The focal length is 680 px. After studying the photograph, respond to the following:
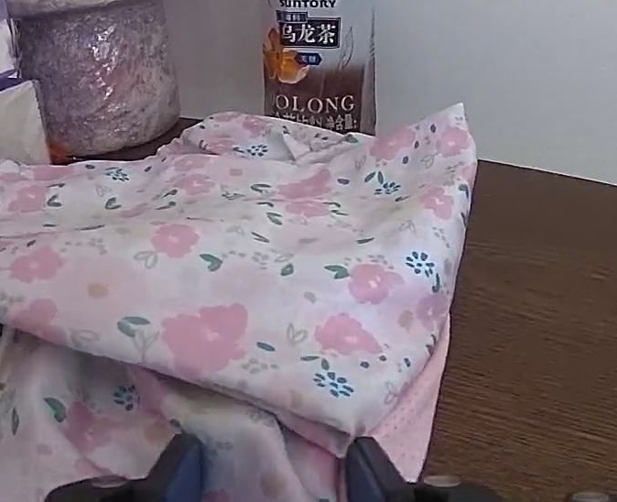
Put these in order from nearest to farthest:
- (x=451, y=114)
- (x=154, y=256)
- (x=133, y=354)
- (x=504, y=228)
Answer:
(x=133, y=354) → (x=154, y=256) → (x=451, y=114) → (x=504, y=228)

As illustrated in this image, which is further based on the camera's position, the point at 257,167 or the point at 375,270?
the point at 257,167

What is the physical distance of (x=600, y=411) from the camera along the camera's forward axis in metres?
0.20

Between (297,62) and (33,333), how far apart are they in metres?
0.23

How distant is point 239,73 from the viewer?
1.411ft

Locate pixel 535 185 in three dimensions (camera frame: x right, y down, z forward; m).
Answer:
(0.123, -0.036, 0.355)

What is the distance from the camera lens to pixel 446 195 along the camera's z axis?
0.787ft

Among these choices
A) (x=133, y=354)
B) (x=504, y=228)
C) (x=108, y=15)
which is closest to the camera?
(x=133, y=354)

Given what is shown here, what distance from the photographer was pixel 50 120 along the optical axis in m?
0.38

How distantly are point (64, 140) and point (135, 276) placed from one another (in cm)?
24.2

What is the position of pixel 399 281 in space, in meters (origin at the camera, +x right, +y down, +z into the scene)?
(0.026, 0.009, 0.196)

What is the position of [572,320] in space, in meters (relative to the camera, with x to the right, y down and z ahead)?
(0.102, 0.026, 0.248)

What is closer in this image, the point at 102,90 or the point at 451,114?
the point at 451,114

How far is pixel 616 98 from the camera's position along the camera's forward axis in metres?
0.35

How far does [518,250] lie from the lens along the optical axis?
11.58 inches

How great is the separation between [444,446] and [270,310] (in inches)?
2.64

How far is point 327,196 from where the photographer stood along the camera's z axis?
26.5 cm

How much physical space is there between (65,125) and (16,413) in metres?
0.27

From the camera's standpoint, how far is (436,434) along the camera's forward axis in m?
0.20

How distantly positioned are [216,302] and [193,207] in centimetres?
6.4

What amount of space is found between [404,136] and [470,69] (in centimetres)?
12.6

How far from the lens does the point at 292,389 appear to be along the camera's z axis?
0.500 feet
